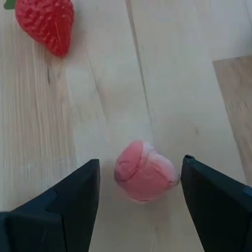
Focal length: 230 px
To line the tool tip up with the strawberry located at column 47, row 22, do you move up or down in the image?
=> Up
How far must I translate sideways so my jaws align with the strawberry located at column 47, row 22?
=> Left 4.7 cm
